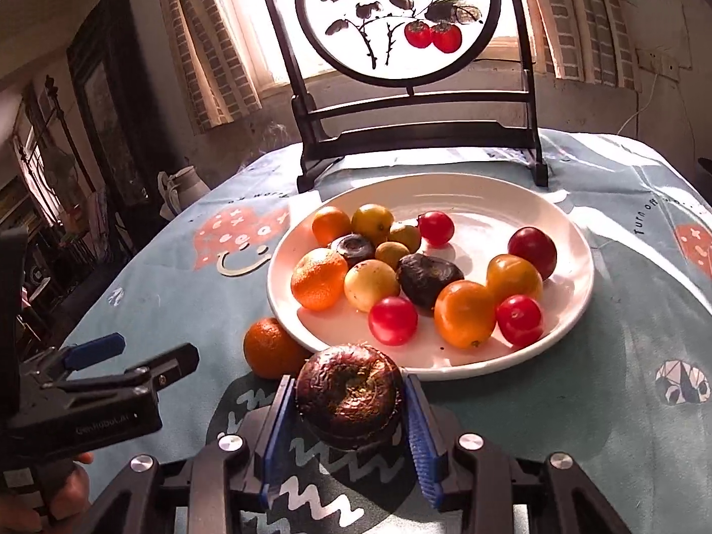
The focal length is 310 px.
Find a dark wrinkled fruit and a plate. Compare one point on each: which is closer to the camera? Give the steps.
Dark wrinkled fruit: at (349, 393), depth ~ 11.3 cm
Plate: at (560, 302), depth ~ 17.7 cm
Comparison: 11.3 < 17.7
Answer: dark wrinkled fruit
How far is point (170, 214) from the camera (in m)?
1.050
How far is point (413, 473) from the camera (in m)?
0.142
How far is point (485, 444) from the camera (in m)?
0.074
